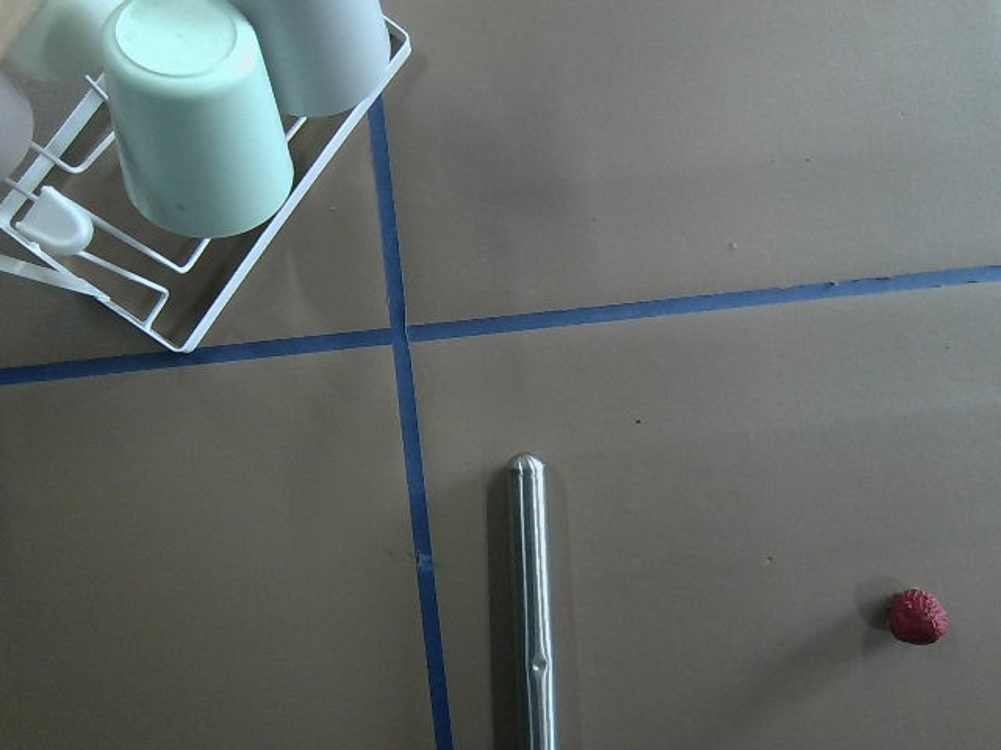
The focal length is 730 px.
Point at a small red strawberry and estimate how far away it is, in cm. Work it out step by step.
Location: (918, 621)
Opposite edges: (918, 589), (918, 644)
Size in the image = 644 - 589 = 55 px
Real size ~ 3.1 cm
Depth = focal length * real size / size in the image = 730 * 3.1 / 55 = 41.1 cm
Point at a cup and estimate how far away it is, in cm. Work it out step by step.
Location: (204, 149)
Opposite edges: (115, 131), (273, 98)
Size in the image = sqrt((273 - 115)**2 + (131 - 98)**2) = 161 px
Real size ~ 6.4 cm
Depth = focal length * real size / size in the image = 730 * 6.4 / 161 = 29.0 cm
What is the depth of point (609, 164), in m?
0.438
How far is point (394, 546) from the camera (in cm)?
42.5
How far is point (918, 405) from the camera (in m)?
0.445
